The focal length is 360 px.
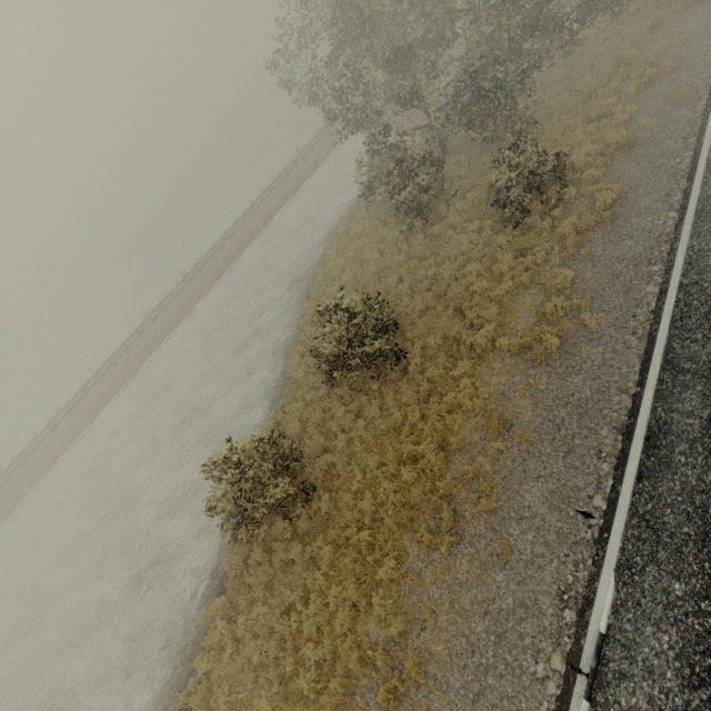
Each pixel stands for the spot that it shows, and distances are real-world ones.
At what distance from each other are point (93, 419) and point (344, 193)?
78.0 feet

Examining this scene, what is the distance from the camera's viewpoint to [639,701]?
537 cm

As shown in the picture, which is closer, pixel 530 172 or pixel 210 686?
pixel 210 686

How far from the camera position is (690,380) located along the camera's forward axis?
7516 mm

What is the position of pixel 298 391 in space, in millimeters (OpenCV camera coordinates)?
(-2281, 1439, 14172)

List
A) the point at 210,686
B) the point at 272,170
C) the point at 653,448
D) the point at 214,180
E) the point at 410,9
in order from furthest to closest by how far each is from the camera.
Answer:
the point at 214,180
the point at 272,170
the point at 410,9
the point at 210,686
the point at 653,448

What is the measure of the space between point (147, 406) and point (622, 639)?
23.7 m

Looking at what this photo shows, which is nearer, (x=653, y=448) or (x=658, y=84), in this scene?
(x=653, y=448)

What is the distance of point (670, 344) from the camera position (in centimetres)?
816

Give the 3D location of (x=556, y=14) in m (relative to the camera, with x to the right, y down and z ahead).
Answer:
(7.73, -13.13, 13.71)

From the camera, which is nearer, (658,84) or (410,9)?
(658,84)

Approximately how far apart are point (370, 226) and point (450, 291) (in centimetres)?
882

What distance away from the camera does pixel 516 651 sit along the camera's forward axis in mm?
6543

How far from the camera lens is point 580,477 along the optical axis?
7.66 meters

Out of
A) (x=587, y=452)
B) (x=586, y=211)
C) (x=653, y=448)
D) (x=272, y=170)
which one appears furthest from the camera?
(x=272, y=170)

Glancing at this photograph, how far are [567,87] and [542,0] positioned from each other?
4.56 metres

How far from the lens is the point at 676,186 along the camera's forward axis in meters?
10.9

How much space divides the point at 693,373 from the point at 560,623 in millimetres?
5772

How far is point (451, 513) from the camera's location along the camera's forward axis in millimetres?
8359

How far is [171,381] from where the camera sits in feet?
73.0

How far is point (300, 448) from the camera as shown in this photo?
12.1 meters

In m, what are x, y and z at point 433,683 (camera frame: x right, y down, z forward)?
(1.51, 6.34, 6.86)
